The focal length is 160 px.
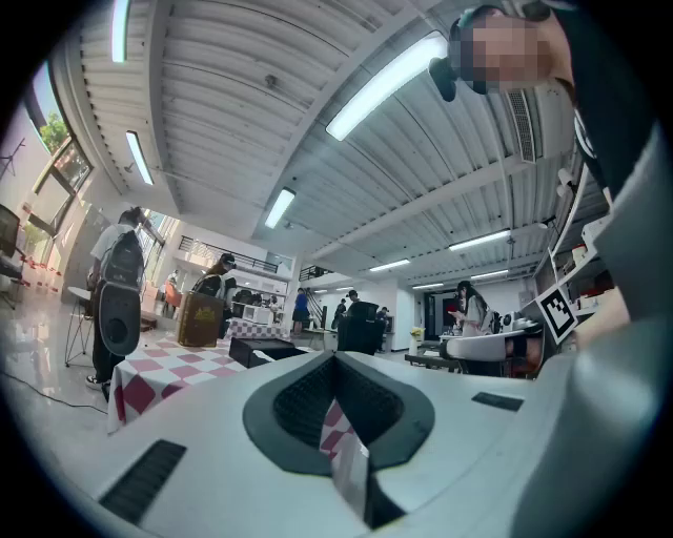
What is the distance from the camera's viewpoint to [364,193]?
2446 millimetres

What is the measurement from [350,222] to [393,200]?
3.410 feet

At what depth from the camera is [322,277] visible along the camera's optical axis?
17.625ft

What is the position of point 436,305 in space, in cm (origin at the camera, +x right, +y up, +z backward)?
(361.1, -132.4, -514.6)

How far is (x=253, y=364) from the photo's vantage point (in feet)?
1.52

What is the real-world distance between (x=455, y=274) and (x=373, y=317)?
16.319ft

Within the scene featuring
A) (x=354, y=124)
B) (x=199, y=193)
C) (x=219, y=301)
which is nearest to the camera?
(x=219, y=301)

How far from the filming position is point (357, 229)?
3461mm

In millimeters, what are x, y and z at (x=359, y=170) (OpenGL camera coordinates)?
(305, 1386, -2017)

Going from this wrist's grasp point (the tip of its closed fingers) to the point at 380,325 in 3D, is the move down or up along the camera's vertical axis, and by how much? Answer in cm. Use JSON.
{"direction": "down", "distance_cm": 49.6}

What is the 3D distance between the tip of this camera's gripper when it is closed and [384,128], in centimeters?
213.4

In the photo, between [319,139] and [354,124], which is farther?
[319,139]

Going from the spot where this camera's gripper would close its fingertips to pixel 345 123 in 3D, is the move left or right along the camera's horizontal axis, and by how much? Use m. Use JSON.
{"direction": "right", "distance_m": 0.063}

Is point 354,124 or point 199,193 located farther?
point 199,193

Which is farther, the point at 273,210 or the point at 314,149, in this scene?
the point at 273,210

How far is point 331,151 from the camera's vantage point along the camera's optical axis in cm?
176.8

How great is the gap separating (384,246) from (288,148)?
318.6 cm

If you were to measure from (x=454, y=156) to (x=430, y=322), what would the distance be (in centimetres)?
522.6

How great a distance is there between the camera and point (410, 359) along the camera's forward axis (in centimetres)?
162.4

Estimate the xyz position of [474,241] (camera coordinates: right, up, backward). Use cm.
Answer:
(271.8, 55.1, -254.6)

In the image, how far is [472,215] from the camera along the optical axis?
2.39 m

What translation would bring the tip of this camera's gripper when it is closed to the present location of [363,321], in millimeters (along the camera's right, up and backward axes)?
(224, -416, -1265)

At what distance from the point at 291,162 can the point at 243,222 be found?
7.263 feet

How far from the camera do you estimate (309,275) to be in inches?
221.17

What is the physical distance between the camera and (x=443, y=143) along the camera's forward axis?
1380 millimetres

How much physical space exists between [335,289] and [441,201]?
13.533 ft

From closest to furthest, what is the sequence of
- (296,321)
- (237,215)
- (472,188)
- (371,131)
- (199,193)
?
(371,131) < (472,188) < (199,193) < (237,215) < (296,321)
